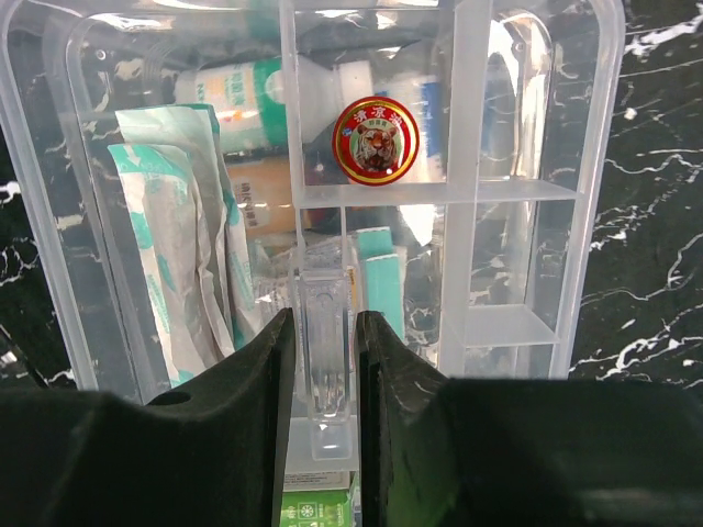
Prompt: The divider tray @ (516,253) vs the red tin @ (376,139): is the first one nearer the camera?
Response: No.

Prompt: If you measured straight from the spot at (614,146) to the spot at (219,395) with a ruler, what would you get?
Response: 28.1 cm.

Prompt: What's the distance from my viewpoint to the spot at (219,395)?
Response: 7.2 cm.

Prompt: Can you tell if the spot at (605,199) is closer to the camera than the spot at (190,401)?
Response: No.

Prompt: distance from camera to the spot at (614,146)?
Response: 26.3 cm.

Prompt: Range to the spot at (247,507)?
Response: 7.3 cm.

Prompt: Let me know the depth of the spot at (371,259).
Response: 24.5 cm.

